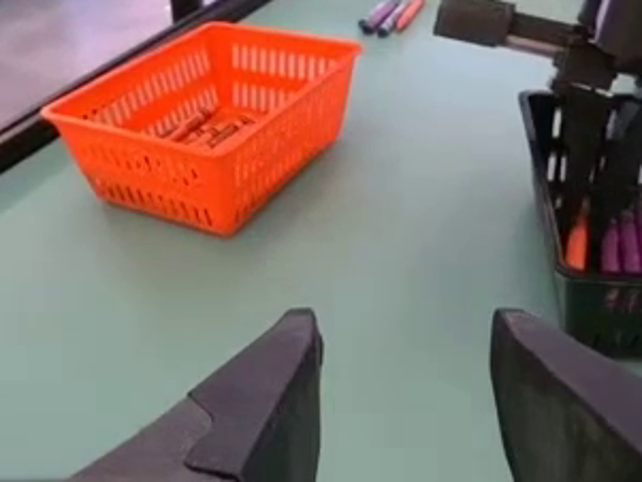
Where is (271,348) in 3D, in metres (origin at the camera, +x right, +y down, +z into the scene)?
(-0.006, 0.014, 0.090)

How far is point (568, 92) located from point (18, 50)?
268.9cm

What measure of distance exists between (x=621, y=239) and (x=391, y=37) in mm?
338

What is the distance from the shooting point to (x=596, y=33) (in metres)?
0.278

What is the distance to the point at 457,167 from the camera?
424 millimetres

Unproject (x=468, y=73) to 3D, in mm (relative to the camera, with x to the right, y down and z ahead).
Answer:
(118, -134, 545)

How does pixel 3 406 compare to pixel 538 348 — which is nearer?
pixel 538 348

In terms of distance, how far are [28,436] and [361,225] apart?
19.2 centimetres

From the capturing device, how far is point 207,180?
34.4 cm

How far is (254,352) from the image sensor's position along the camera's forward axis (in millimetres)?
89

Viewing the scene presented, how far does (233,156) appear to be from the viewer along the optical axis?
340 millimetres

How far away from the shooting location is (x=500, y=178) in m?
0.413

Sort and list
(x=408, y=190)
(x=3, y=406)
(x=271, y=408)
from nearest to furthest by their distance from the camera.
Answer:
(x=271, y=408) < (x=3, y=406) < (x=408, y=190)

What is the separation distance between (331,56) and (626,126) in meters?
0.189

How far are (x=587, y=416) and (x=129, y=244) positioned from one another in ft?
1.075

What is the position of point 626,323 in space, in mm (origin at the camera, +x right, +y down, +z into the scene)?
(125, 34, 279)

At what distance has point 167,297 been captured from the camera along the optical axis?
0.335 meters

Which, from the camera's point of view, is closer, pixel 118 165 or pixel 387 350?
pixel 387 350

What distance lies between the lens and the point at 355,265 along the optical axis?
1.149 feet

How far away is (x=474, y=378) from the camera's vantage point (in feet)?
0.937

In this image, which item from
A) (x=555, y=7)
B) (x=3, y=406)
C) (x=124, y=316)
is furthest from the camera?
(x=555, y=7)

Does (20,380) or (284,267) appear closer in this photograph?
(20,380)

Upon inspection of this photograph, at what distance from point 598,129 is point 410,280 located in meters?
0.115
